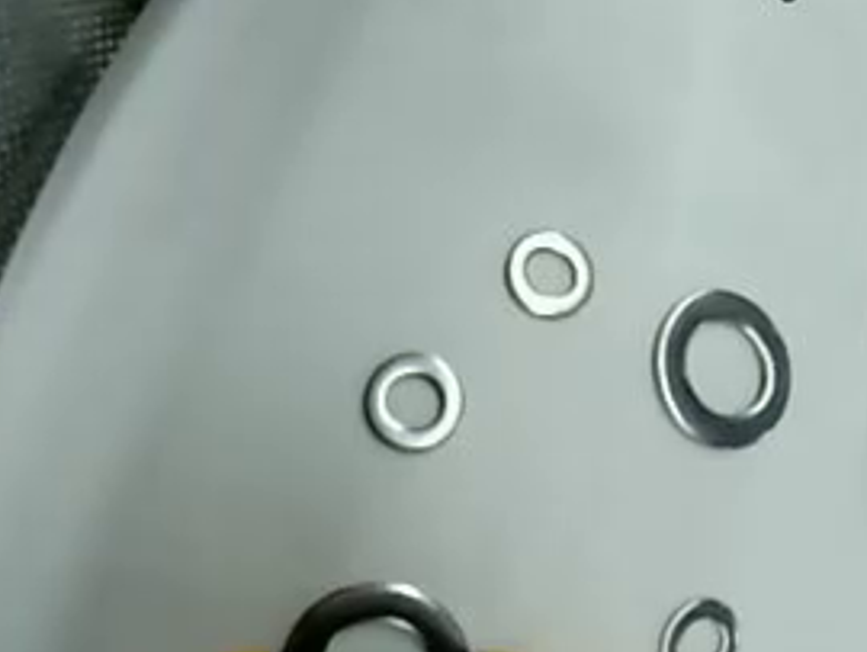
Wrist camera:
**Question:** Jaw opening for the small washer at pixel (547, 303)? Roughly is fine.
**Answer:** 19 mm

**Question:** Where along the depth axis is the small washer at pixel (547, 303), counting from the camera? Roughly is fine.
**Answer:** 137 mm

